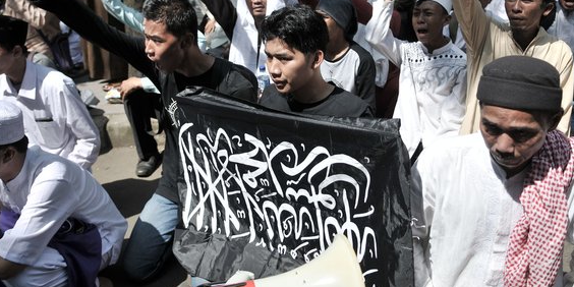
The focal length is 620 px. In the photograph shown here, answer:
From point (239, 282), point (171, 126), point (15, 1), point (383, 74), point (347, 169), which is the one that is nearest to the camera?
point (239, 282)

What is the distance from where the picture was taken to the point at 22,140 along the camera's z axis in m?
3.29

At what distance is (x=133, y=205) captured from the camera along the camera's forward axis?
5.15 metres

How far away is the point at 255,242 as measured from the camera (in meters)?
3.39

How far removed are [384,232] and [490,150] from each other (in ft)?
2.25

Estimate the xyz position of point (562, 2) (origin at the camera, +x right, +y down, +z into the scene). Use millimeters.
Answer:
(2312, -1184, 5204)

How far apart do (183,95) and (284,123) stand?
2.39 feet

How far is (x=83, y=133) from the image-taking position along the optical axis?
431 centimetres

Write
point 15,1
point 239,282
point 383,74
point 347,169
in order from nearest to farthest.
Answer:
point 239,282
point 347,169
point 383,74
point 15,1

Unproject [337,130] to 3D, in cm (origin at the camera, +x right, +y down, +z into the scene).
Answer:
(23, -6, 279)

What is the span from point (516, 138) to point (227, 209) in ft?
5.96

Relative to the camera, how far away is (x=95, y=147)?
4.35 meters

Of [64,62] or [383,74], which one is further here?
[64,62]

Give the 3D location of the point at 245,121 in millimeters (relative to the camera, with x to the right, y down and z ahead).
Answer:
(-212, -113, 3192)

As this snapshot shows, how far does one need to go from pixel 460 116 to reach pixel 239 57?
2.14 metres

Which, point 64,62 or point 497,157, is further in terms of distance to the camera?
point 64,62

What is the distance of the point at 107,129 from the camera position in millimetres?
6406

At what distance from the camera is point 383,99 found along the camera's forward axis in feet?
15.6

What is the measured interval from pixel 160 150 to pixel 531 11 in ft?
12.6

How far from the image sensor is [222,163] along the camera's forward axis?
3.39 meters

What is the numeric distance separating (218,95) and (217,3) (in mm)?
2015

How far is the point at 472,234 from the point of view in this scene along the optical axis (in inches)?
90.4

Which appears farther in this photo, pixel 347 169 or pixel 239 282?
pixel 347 169
